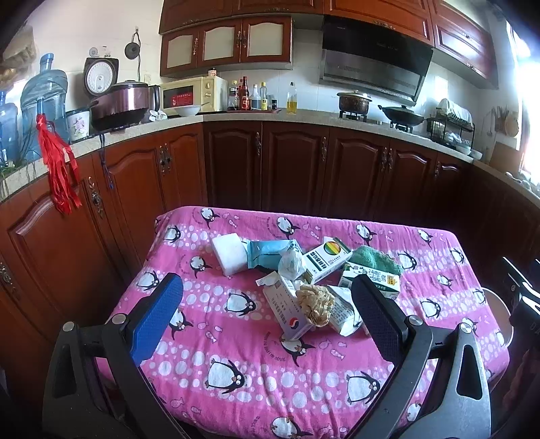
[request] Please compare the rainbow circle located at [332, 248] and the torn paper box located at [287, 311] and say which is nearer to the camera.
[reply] The torn paper box, by the look of it.
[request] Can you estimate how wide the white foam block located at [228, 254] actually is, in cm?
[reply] It measures about 6.1 centimetres.
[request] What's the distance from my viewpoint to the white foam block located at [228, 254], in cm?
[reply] Maybe 40.5 centimetres.
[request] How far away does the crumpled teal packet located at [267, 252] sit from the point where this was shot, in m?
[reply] 0.393 metres or so.
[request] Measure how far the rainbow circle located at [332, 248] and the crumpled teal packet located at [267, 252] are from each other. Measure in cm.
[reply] Just about 12.8 centimetres.
